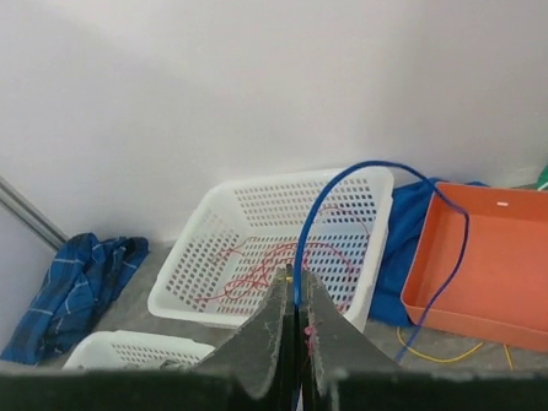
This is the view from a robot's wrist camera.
Please report the distance between the lens and point (218,268).
Answer: Depth: 0.829 m.
How far away does point (387,19) sit from the point where this was shot?
Answer: I'd say 0.590 m.
Can you measure point (17,333) to point (365,115)?
Answer: Best guess: 0.724 m.
How far off is point (210,210) from whoever took this picture?
Answer: It's about 0.838 m away.
How far is point (424,277) from me, looking through this camera?
Answer: Point (424,277) sits about 0.659 m away.
Is distance camera to point (365,115) smaller than 2 m?
Answer: Yes.
Which one is deeper in the image, point (17,333) or point (352,144)?
Answer: That would be point (17,333).
